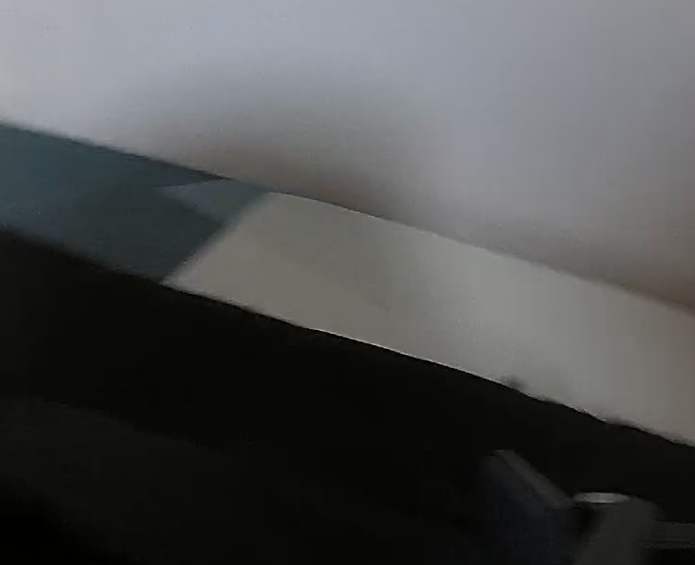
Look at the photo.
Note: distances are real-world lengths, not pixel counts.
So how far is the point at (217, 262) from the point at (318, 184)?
Around 4.5 cm.

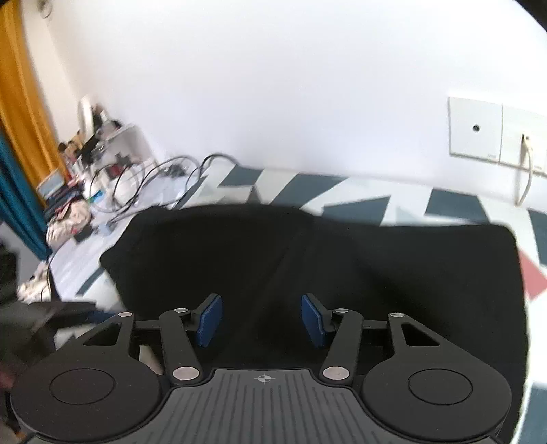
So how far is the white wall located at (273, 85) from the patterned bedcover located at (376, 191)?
Around 27.3 cm.

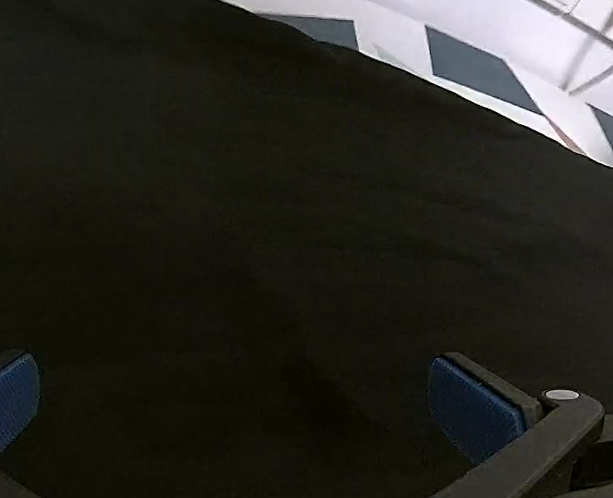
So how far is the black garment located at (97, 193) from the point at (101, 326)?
Around 5.6 cm.

